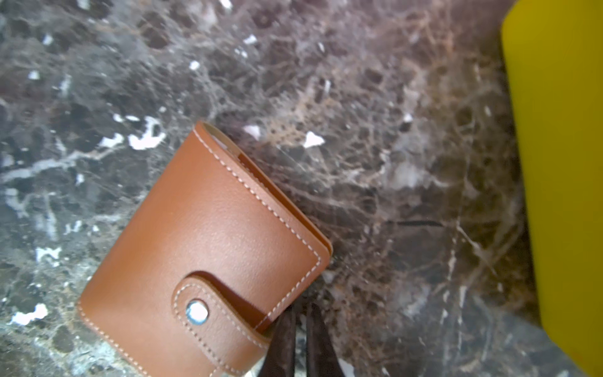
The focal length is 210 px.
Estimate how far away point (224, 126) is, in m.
0.099
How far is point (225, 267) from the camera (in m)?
0.085
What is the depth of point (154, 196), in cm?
8.9
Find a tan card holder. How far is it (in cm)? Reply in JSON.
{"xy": [216, 254], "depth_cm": 8.4}
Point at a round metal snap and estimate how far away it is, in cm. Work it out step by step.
Position in the image: (198, 313)
Edges: (197, 299), (197, 325)
Size in pixels = 325 - 299 = 26 px
Physical size: about 1.0 cm
Depth = focal length * physical size / size in pixels = 210 * 1.0 / 26 = 8.1 cm
